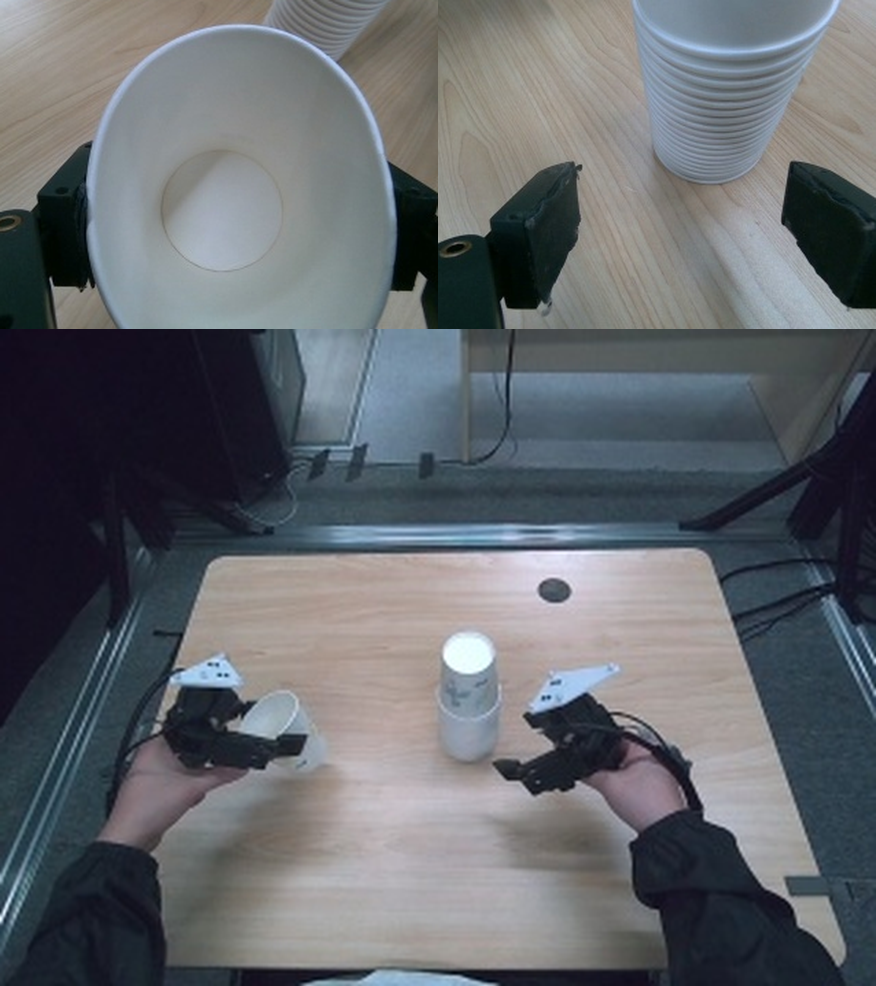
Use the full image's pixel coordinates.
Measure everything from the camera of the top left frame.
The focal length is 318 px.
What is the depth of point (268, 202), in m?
0.13
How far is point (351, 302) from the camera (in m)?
0.07
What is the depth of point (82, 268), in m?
0.07
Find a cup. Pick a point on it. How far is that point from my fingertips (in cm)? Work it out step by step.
Where the fingertips would meet: at (215, 159), depth ≈ 11.2 cm
Cup: at (242, 198), depth ≈ 13.6 cm
Forward = object depth - fingertip depth = 13.6 - 11.2 = 2.4 cm
Right of the fingertips ≈ 1.4 cm
Down from the fingertips ≈ 1.7 cm
Total distance = √(forward² + right² + down²) = √(2.4² + 1.4² + 1.7²) = 3.3 cm
